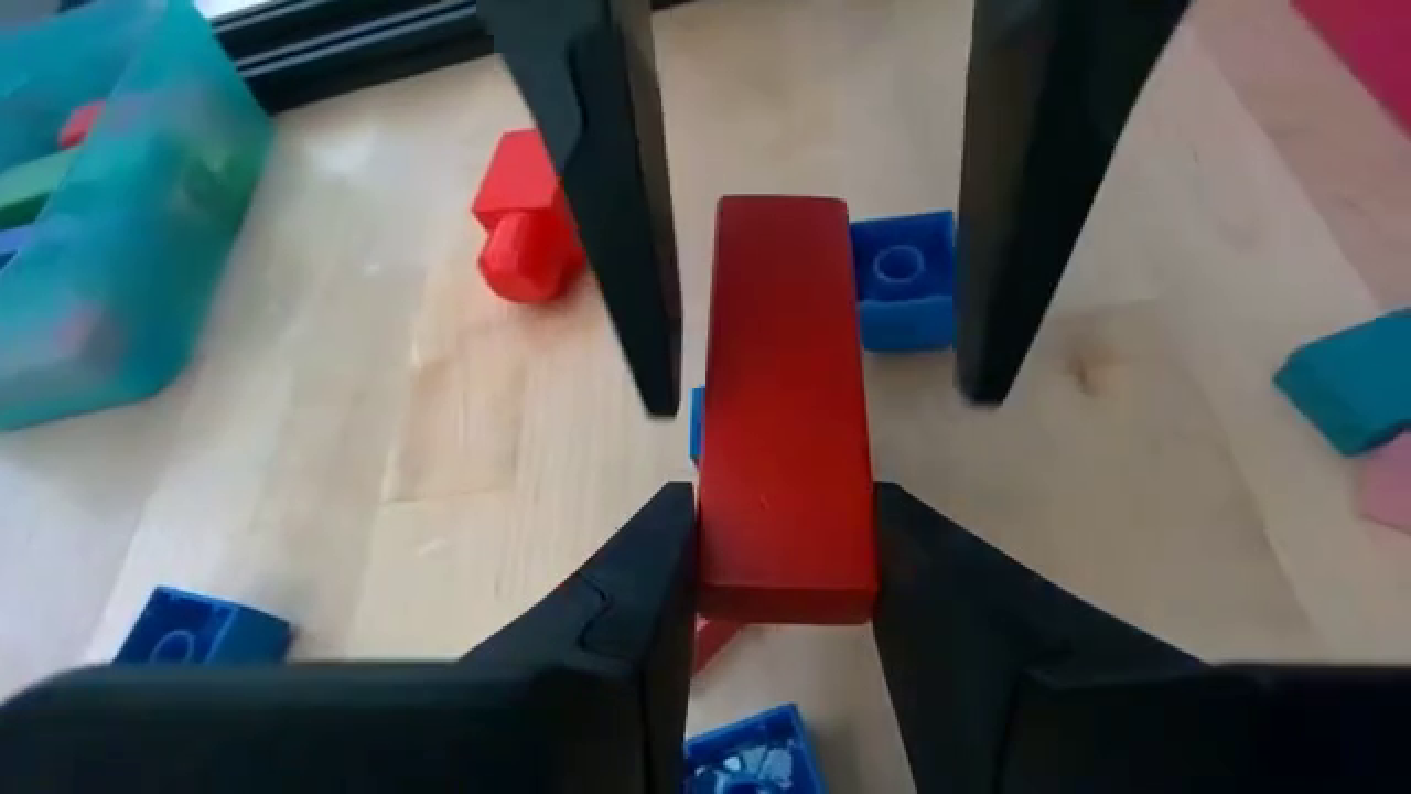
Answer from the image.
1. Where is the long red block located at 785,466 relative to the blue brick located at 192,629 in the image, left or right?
right
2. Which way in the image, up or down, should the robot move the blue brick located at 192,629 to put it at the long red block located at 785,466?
up
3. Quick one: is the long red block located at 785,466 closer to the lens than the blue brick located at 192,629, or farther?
closer
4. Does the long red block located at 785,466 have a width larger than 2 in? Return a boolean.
False
